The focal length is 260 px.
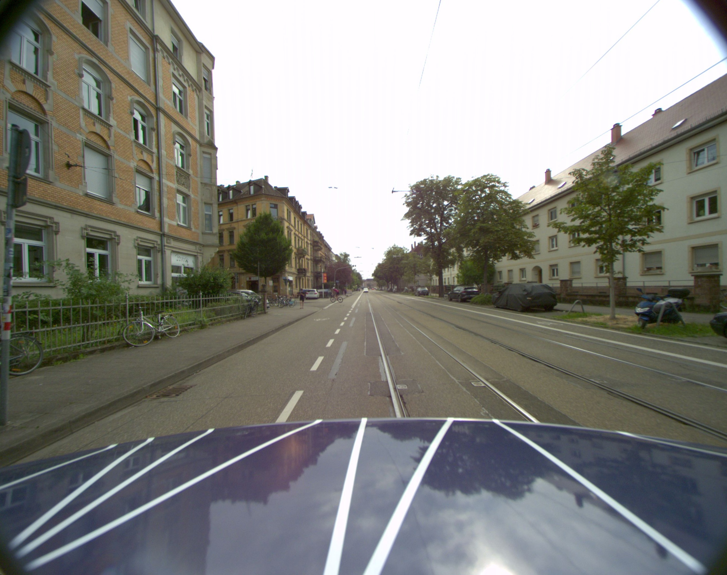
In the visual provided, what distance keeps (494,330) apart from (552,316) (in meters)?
6.57

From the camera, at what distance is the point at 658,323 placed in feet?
27.0

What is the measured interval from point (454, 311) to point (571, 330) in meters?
7.37

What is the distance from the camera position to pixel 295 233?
44788 millimetres

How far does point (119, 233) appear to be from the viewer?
41.9ft

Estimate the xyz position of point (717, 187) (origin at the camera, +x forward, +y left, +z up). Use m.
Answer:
(14.26, -19.68, 5.72)

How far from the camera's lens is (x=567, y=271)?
82.5ft

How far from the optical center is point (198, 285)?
13992 millimetres

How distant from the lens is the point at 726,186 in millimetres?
13901

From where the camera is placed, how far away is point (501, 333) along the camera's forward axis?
8.69m

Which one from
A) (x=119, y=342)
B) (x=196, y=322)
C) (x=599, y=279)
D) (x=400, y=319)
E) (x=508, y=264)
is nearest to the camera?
(x=119, y=342)

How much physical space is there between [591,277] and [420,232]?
16.2m

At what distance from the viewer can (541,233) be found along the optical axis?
28622mm

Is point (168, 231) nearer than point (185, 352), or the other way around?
point (185, 352)

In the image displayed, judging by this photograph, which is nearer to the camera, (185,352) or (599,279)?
(185,352)

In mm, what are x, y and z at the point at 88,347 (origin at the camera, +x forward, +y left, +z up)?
(5975, 6464, -1342)

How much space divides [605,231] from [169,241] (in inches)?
861

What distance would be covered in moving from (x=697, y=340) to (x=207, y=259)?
24.9 meters

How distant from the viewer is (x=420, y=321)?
12065 mm

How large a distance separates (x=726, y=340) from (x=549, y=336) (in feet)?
11.9

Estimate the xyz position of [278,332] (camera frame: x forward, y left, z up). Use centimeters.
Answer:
(1040, 353, -173)

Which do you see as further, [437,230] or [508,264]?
[508,264]

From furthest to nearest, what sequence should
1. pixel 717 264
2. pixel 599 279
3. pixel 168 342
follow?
pixel 599 279 → pixel 717 264 → pixel 168 342
